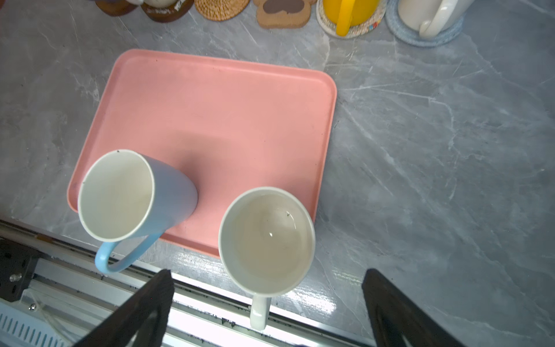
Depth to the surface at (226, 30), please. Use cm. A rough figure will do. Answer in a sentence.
The estimated depth of the surface at (226, 30) from the camera is 34 centimeters.
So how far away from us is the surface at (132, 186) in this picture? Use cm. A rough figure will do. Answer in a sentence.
Seen from the camera, the surface at (132, 186) lies at a depth of 24 centimeters.
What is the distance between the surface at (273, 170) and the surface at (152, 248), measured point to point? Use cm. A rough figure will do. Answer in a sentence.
The surface at (273, 170) and the surface at (152, 248) sit about 21 centimeters from each other.
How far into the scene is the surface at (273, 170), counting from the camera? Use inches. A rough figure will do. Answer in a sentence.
The distance from the camera to the surface at (273, 170) is 11 inches.
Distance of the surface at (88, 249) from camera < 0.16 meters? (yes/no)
no
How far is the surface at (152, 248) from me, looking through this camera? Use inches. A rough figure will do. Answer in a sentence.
The camera sees the surface at (152, 248) at a depth of 11 inches.
